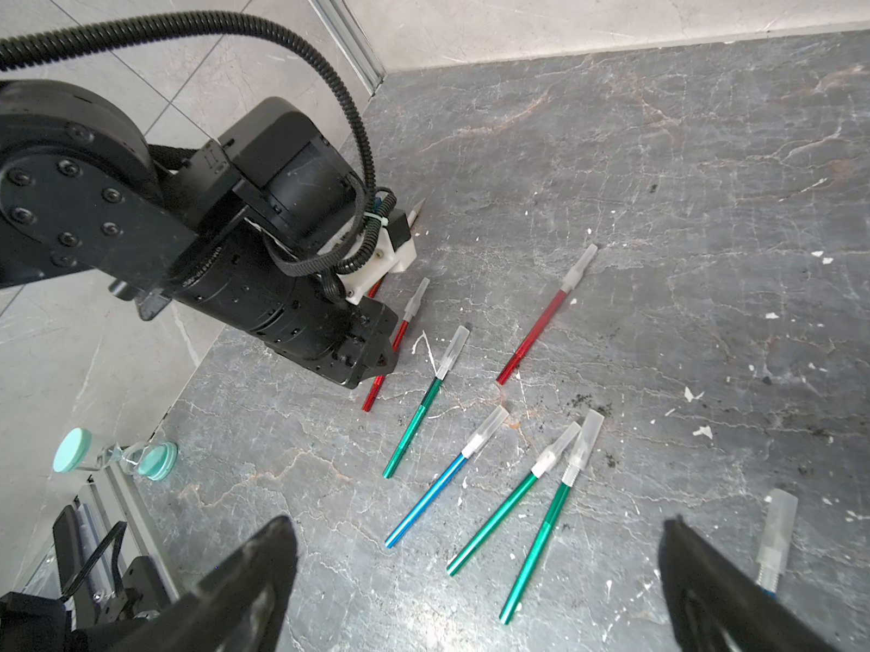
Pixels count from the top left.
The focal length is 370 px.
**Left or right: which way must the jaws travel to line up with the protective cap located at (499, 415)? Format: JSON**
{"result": "right"}

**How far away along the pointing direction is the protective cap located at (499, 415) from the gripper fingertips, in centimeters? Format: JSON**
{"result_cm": 17.4}

